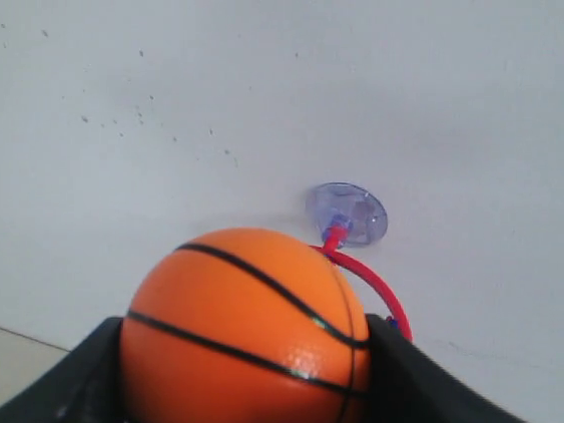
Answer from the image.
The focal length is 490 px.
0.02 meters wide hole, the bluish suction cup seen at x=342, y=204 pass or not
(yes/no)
no
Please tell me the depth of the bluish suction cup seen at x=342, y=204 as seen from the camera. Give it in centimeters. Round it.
23
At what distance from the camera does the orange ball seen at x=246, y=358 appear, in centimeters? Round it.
9
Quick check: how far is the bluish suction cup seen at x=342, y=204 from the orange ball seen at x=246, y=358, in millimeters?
148
